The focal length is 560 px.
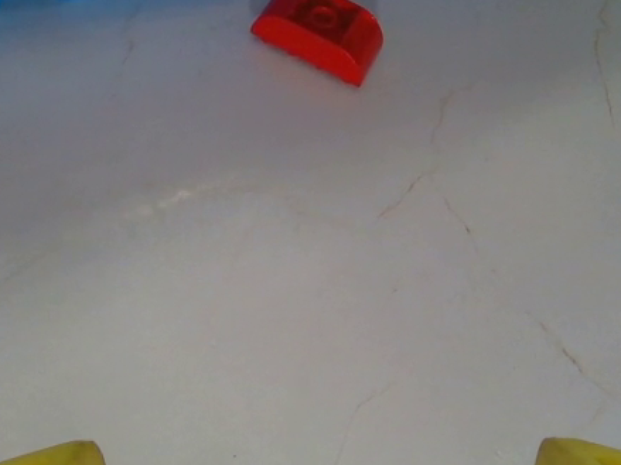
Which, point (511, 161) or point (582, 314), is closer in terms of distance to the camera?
point (582, 314)

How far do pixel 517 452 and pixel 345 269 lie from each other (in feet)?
0.350

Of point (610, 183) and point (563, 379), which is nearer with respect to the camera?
point (563, 379)

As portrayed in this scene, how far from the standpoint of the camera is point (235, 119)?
273mm

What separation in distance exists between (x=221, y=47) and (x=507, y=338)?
0.201 meters

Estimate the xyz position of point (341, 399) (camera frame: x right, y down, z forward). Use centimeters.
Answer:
(1.3, 6.9, 22.5)

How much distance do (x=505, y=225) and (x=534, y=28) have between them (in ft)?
0.461

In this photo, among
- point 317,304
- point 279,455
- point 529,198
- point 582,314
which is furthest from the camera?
point 529,198

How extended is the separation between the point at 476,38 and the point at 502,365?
7.51 inches

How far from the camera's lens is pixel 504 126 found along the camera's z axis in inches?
11.94

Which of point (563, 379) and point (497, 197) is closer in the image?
point (563, 379)

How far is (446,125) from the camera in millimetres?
296

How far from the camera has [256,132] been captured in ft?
0.894

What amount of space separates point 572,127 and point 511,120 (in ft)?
0.122

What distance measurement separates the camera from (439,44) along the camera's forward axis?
32.0 centimetres

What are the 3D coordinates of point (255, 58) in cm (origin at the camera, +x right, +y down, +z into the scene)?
(-2.8, -8.9, 29.1)

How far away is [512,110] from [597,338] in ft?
0.425

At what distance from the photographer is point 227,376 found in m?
0.220

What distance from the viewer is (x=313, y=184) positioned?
10.46 inches

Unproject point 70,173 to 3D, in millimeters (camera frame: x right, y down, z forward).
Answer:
(-106, -26, 245)

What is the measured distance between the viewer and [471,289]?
258 millimetres

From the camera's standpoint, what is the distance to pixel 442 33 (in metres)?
0.324

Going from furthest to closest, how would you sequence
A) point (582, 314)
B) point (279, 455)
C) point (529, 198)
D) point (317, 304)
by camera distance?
point (529, 198) → point (582, 314) → point (317, 304) → point (279, 455)
